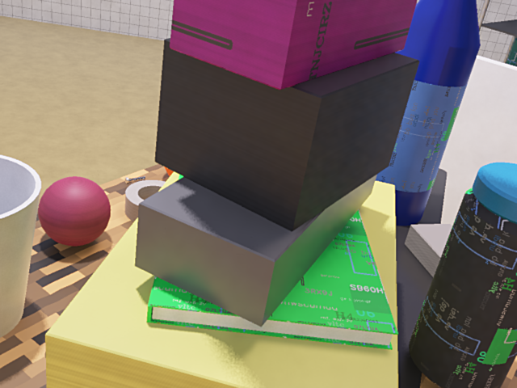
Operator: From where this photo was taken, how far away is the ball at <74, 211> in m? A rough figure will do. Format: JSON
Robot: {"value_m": 0.45}
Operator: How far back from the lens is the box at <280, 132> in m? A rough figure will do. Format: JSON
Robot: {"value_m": 0.27}
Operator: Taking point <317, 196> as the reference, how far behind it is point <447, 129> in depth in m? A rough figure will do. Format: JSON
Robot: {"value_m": 0.26}
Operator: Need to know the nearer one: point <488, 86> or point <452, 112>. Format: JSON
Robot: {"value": "point <452, 112>"}
